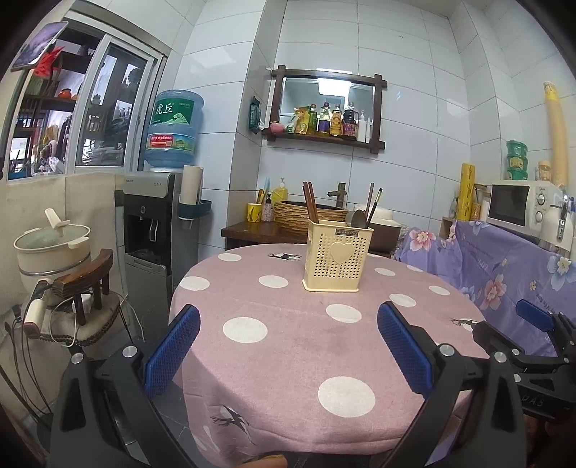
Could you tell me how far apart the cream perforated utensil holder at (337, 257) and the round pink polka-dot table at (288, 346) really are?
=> approximately 238 millimetres
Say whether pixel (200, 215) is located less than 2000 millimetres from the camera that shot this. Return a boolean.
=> true
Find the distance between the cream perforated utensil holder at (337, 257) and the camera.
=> approximately 478 millimetres
